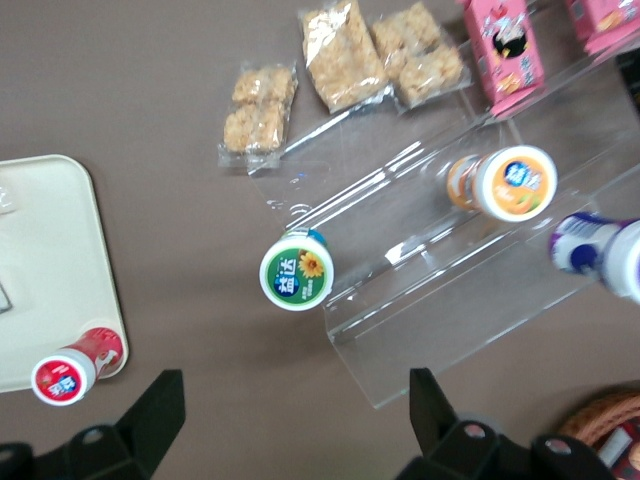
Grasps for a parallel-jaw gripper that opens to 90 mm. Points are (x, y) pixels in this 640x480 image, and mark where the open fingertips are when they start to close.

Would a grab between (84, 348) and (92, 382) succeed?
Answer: No

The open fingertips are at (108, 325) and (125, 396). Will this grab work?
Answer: No

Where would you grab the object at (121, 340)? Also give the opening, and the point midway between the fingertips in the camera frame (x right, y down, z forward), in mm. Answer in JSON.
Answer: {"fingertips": [[72, 333], [85, 397]], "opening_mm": 74, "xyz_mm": [-264, 136, 411]}

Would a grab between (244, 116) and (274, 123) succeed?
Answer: No

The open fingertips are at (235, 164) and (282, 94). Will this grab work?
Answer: No

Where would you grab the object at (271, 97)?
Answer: [[223, 105], [299, 123]]

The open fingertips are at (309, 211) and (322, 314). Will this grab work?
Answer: Yes

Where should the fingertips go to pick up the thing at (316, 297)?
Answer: [[251, 257], [343, 276]]

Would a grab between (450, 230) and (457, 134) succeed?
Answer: No

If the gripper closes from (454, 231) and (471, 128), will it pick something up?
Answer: No

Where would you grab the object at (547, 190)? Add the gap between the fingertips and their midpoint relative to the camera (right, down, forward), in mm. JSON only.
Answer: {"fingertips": [[497, 231], [504, 135]], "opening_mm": 76, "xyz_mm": [141, -45, 307]}

